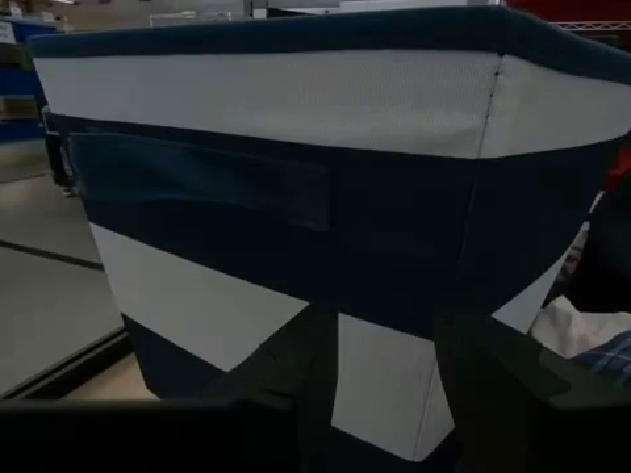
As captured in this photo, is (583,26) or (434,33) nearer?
(434,33)

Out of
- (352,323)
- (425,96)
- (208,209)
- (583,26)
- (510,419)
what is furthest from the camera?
(583,26)

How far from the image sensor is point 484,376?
0.244ft

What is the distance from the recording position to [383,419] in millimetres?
135

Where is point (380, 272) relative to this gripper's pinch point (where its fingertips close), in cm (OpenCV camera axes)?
(-0.2, -1.0, 0.7)

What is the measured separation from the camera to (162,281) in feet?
0.608

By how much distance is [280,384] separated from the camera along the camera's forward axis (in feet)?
0.204

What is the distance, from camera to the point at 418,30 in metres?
0.087

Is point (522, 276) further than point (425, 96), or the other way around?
point (522, 276)

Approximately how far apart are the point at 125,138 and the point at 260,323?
0.267 ft

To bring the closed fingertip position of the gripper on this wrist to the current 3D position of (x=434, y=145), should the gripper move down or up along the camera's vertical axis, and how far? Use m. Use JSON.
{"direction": "up", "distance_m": 0.041}

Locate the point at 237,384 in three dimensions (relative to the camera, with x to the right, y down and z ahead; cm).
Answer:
(-1.1, 2.2, 6.3)

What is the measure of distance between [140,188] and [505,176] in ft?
0.424

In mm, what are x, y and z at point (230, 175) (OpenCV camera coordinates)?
(-26, -19, 135)

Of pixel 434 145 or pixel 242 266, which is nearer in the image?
pixel 434 145

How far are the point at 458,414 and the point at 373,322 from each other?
40mm

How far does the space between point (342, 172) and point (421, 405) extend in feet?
0.238

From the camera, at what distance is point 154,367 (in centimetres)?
22.5

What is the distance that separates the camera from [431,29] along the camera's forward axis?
8.5cm

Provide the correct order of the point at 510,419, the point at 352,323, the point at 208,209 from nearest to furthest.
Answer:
1. the point at 510,419
2. the point at 352,323
3. the point at 208,209

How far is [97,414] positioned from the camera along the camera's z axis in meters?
0.037

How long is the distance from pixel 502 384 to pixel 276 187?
81 mm

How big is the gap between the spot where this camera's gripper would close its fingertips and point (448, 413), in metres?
0.048

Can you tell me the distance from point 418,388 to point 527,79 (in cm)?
8.7

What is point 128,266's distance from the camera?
196 millimetres

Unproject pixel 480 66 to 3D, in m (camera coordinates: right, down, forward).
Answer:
(0.034, -0.035, 0.084)

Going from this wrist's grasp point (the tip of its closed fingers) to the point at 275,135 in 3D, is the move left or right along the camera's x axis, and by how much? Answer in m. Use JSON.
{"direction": "left", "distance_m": 0.031}
